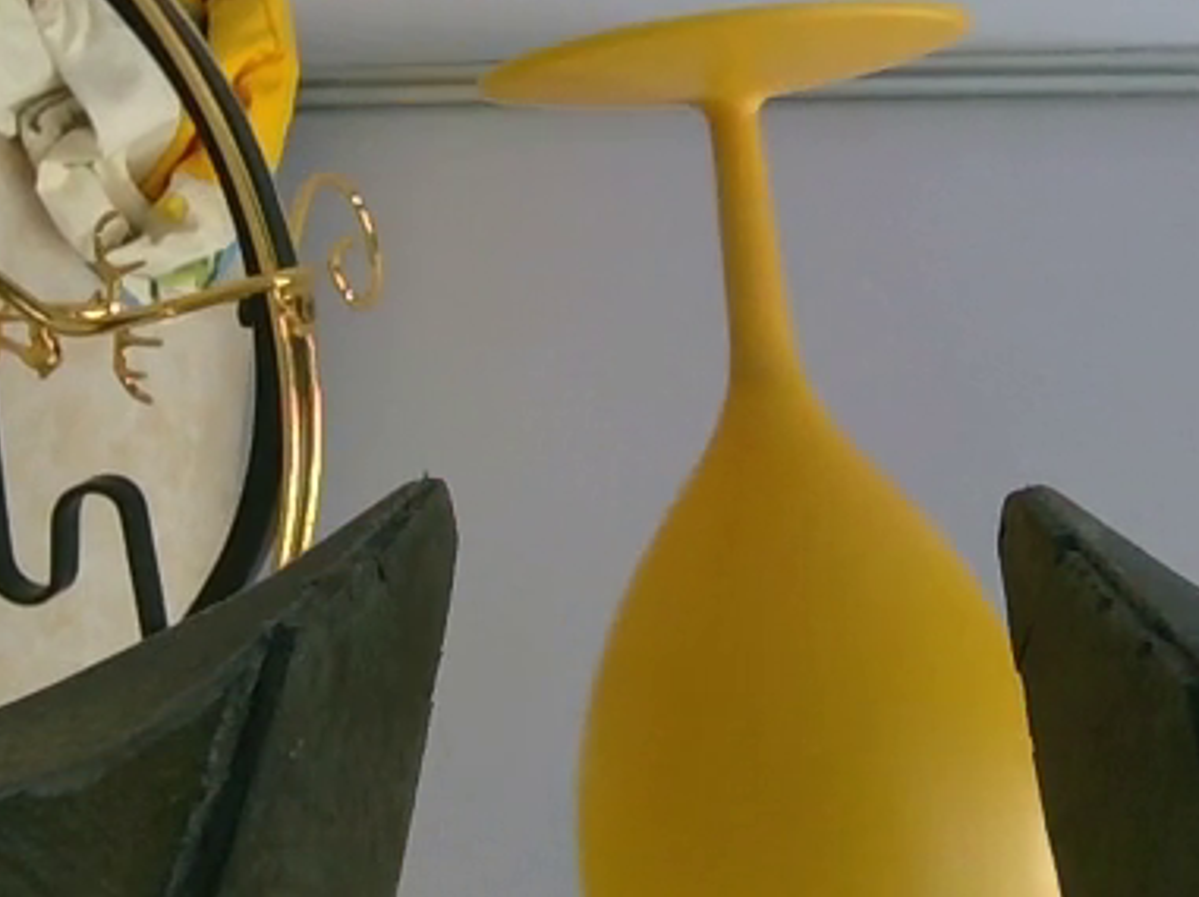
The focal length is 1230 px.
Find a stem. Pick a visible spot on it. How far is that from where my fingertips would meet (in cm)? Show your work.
Where the fingertips would meet: pixel (729, 509), depth ≈ 14.9 cm
Stem: pixel (756, 300), depth ≈ 18.1 cm
Forward = object depth - fingertip depth = 18.1 - 14.9 = 3.2 cm
Right of the fingertips ≈ 0.4 cm
Down from the fingertips ≈ -2.7 cm
Distance = sqrt(forward^2 + right^2 + down^2) = sqrt(3.2^2 + 0.4^2 + (-2.7)^2) = 4.2 cm
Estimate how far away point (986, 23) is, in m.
0.927
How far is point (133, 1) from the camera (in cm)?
29.8
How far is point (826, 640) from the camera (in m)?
0.160
